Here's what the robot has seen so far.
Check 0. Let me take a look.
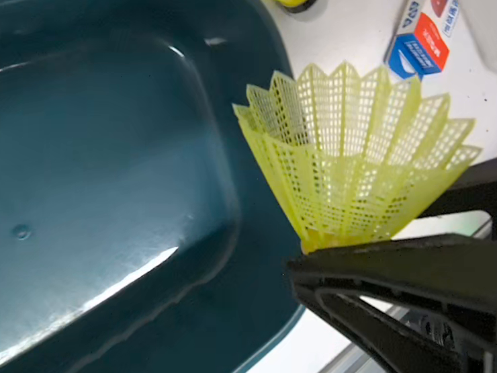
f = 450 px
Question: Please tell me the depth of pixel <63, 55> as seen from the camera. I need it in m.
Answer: 0.206

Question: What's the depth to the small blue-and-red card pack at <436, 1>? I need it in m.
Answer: 0.336

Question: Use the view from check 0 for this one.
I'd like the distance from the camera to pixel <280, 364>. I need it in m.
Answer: 0.306

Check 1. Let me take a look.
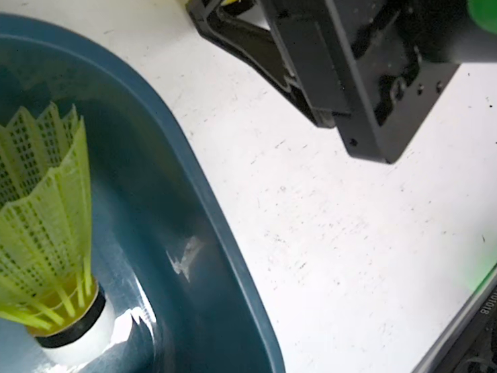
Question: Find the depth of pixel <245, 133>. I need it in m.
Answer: 0.215

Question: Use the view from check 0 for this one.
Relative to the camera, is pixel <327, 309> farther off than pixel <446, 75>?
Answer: no

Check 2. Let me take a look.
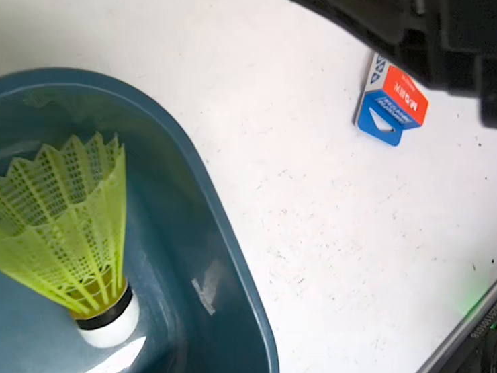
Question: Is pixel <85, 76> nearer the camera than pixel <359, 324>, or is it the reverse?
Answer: pixel <85, 76>

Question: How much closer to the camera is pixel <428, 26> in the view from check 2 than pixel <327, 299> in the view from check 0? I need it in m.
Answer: 0.045

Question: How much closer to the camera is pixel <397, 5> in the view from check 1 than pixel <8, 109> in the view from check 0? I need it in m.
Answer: 0.083

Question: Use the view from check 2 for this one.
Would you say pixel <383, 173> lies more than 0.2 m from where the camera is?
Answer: yes

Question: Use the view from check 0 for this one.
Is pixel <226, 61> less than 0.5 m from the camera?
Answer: yes

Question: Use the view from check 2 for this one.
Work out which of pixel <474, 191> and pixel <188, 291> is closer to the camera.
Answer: pixel <188, 291>

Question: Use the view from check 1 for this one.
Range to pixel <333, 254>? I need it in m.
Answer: 0.254

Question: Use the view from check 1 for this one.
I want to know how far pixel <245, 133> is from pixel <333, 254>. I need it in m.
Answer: 0.086

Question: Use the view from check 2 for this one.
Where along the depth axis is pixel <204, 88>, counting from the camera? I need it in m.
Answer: 0.235

